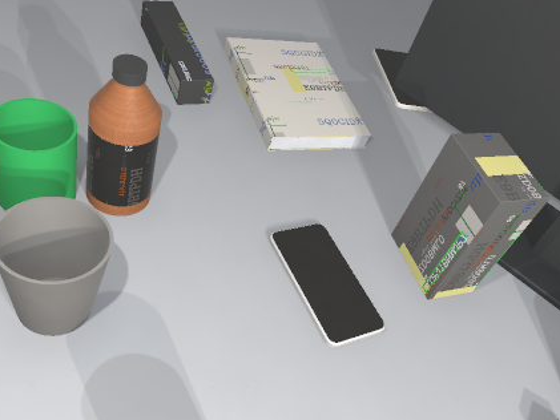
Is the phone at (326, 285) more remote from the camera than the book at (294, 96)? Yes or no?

No

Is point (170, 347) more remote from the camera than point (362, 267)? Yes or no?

No

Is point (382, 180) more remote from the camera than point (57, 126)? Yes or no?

Yes

